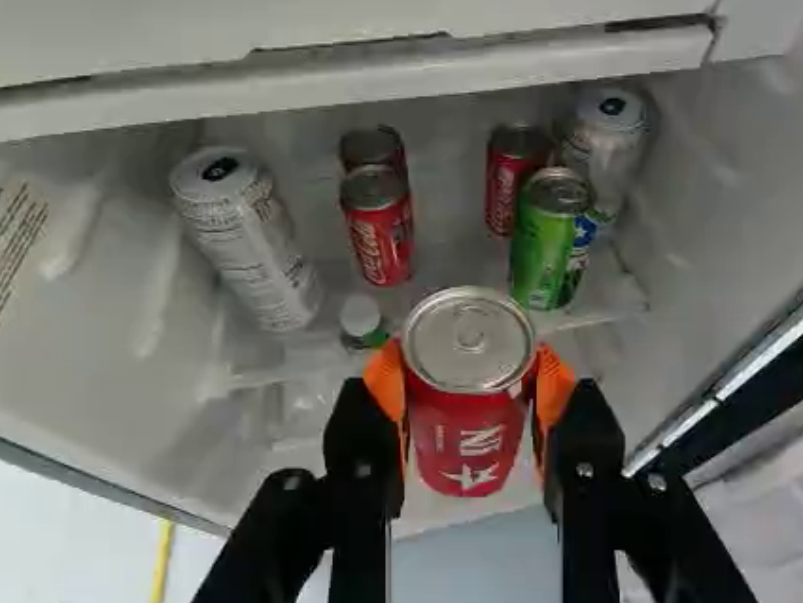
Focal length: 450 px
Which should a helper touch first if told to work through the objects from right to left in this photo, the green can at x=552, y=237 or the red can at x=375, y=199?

the green can

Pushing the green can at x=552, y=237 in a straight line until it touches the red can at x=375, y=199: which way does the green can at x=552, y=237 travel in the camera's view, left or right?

left

